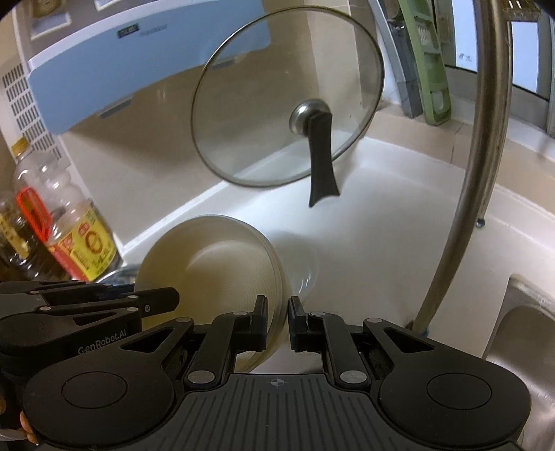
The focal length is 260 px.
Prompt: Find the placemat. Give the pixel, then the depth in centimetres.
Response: This photo doesn't show any placemat.

